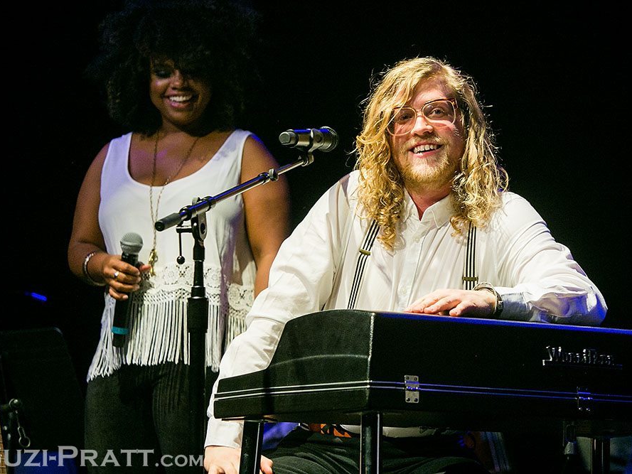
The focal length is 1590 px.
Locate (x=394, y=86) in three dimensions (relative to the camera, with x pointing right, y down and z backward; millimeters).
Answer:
(258, -498, -5244)

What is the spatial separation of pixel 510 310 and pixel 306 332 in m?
0.69

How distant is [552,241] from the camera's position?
4541 millimetres

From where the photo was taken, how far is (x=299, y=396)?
313 centimetres

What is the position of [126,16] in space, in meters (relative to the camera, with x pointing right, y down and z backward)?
(-0.86, -1.00, -7.21)

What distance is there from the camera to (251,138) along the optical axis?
6.88 metres

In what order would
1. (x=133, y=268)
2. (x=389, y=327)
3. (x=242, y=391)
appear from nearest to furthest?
(x=389, y=327)
(x=242, y=391)
(x=133, y=268)

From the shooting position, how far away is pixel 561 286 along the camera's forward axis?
3.92 meters

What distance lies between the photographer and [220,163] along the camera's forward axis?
6.71 meters

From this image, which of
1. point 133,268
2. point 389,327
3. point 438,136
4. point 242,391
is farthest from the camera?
point 133,268

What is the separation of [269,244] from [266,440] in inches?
81.4

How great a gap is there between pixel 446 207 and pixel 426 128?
0.91 feet

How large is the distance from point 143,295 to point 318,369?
3.32 meters

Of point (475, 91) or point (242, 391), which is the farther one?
point (475, 91)

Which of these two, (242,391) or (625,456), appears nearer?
(242,391)

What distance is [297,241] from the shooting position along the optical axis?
4.95 metres

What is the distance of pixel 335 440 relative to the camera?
430cm

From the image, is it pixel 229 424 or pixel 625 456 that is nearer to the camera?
pixel 229 424

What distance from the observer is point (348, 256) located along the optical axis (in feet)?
15.9

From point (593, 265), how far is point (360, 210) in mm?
1653

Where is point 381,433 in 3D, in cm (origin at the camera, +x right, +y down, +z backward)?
(12, 36, -294)

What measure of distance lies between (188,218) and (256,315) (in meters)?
0.54

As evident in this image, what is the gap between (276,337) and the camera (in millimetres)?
4474
